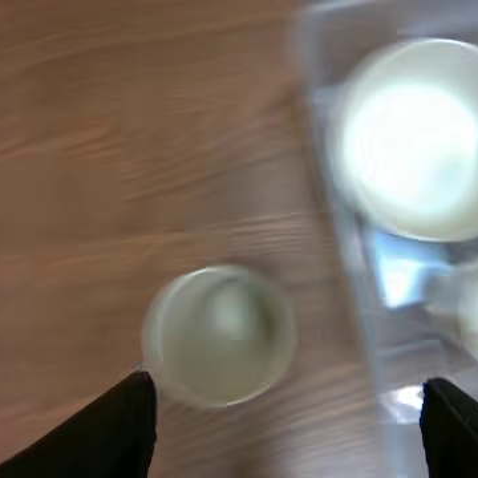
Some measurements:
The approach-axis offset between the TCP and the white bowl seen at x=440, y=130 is 353 mm.
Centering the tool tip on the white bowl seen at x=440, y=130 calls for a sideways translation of 143 mm to the right.
